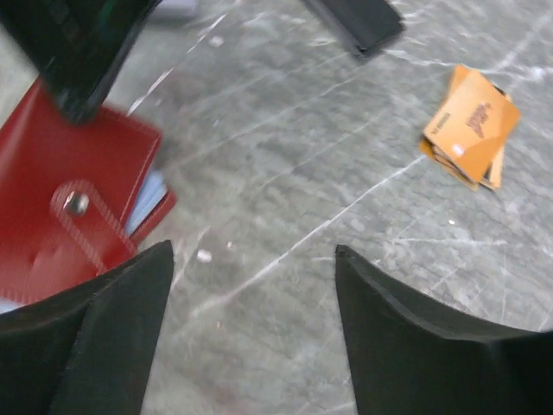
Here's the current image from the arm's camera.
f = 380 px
Estimate depth: the point at column 315, row 308. Answer in centimeters. Roughly is fine. Format: JSON
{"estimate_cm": 22}
Estimate the real-world distance between the point at column 315, row 308 and the point at column 409, row 127. Answer in centimeters. Roughly is fine. Format: JSON
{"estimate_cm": 15}
Let me know the depth of the point at column 409, row 127. Answer in centimeters. Roughly is fine. Format: JSON
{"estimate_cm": 28}
If I'm looking through this camera, how far away is the point at column 497, row 298 in centimeters? Roughly is fine. Format: JSON
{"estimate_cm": 26}
